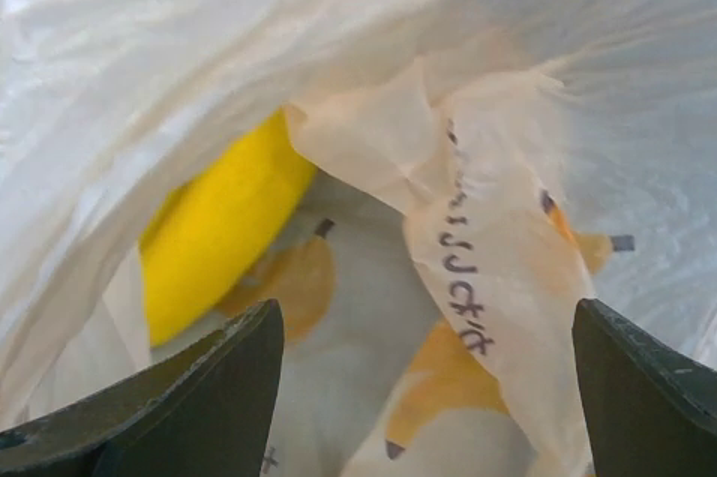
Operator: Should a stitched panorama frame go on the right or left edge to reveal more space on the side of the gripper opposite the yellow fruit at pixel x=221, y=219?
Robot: right
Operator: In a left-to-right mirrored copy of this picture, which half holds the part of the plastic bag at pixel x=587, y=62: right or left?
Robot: left
